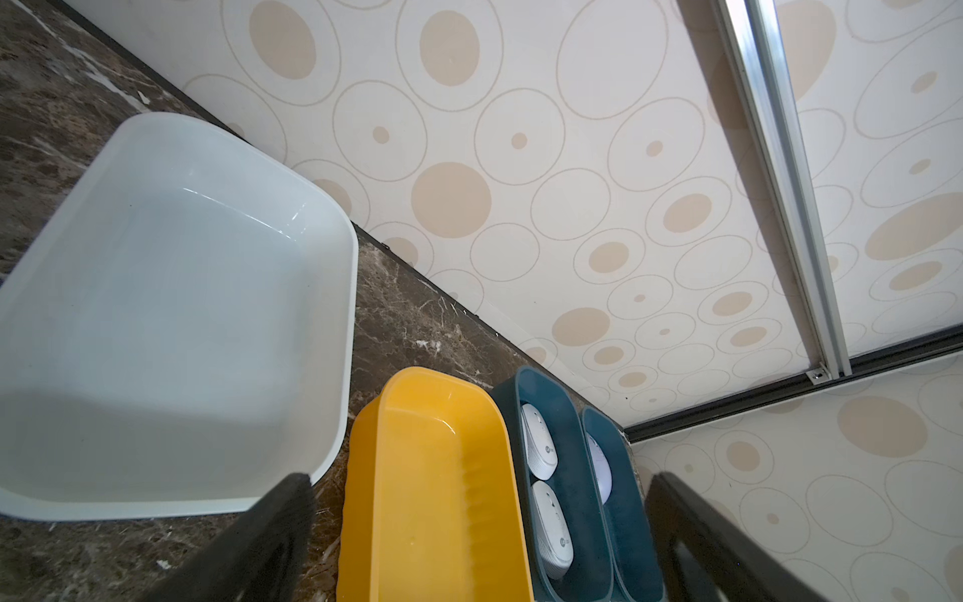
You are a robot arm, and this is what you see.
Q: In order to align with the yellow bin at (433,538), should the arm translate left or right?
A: left
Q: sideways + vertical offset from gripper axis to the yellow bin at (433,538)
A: left: 1.6 inches / down: 9.3 inches
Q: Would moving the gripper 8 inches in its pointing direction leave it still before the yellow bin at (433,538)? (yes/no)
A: no
